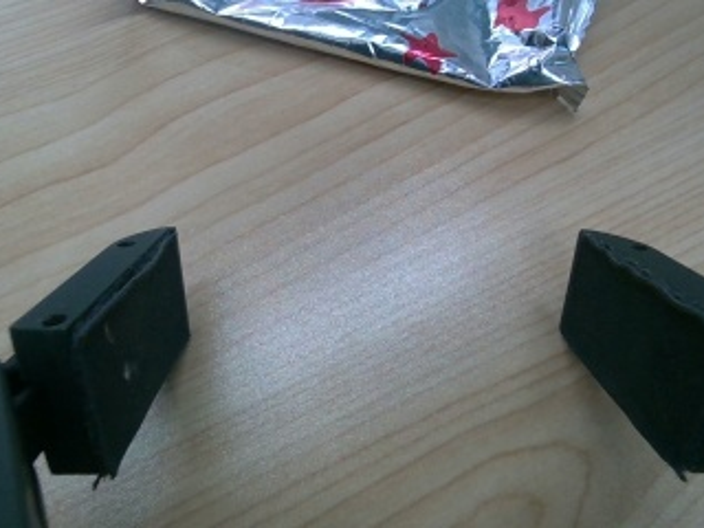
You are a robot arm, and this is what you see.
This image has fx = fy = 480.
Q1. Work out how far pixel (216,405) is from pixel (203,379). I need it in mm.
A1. 6

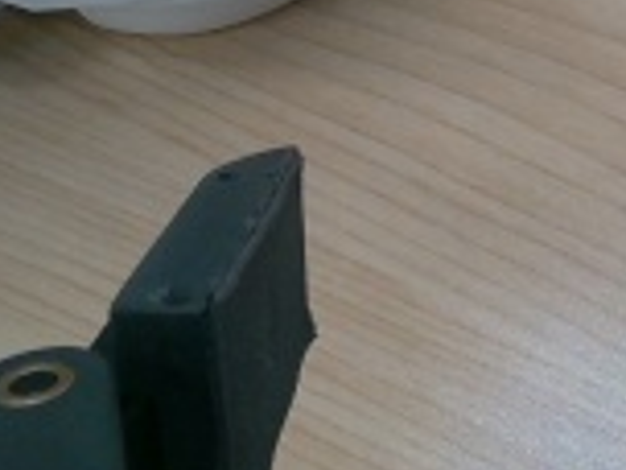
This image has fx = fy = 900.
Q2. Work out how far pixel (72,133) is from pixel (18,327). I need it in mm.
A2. 47

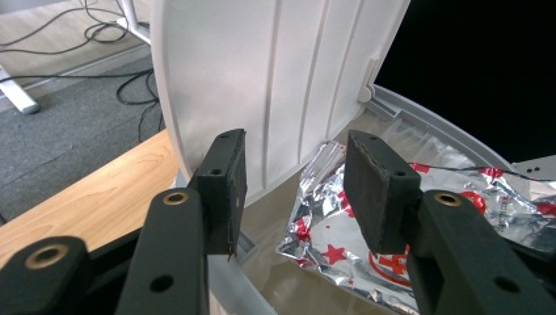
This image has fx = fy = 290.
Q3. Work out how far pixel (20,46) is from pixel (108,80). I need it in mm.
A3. 580

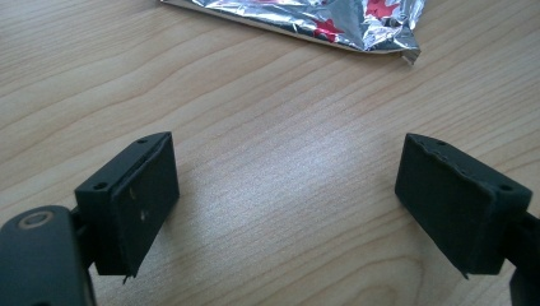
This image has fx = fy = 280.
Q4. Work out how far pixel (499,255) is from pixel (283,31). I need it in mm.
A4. 117

